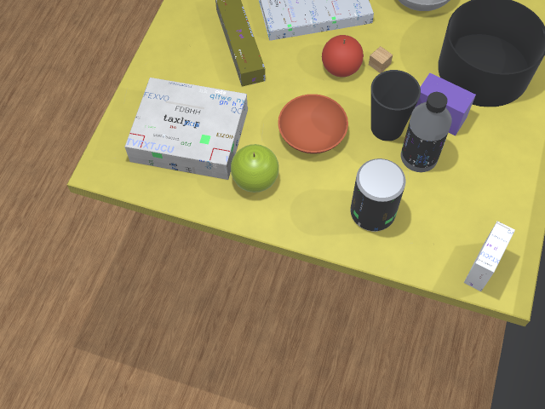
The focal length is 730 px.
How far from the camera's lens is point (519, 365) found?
1759mm

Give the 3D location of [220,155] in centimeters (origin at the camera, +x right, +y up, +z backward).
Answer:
(-8.4, 7.9, -118.2)

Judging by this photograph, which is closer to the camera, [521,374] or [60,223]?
[521,374]

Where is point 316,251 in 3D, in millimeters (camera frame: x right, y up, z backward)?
(69, -75, -1155)

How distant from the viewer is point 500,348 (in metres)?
2.02

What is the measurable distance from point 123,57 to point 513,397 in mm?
1644

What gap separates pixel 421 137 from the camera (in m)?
1.14

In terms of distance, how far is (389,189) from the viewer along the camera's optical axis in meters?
1.08

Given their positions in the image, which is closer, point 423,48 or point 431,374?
point 423,48

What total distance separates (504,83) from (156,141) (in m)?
0.59

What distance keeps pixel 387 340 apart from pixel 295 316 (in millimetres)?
262

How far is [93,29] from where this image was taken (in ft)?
8.40

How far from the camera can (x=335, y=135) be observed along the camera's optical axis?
1.25 metres

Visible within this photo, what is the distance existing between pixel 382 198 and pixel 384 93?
23.5 centimetres

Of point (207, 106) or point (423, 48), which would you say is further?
point (423, 48)

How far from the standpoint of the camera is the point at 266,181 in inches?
45.64

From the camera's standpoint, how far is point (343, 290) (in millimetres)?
2098
